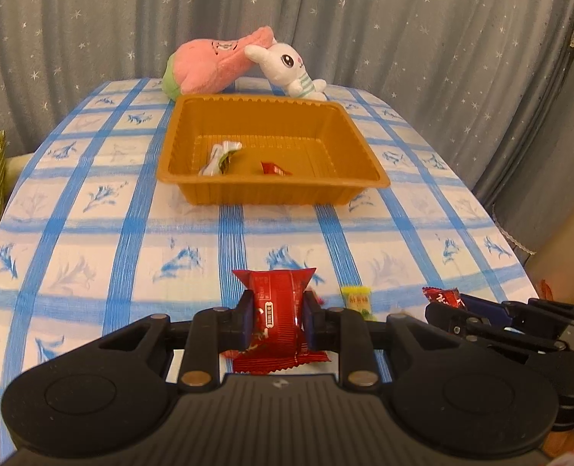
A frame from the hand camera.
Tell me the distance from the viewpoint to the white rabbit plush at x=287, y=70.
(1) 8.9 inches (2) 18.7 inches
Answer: 2
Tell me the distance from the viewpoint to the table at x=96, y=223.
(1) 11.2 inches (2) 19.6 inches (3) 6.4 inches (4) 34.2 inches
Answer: 1
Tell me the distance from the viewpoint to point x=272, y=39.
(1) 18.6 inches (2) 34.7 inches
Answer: 1
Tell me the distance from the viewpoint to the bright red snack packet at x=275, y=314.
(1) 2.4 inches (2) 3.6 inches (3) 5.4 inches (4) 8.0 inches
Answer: 3
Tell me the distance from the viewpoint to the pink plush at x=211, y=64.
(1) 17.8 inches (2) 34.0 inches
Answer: 1
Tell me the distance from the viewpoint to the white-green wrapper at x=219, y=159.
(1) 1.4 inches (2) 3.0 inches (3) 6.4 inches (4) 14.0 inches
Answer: 4
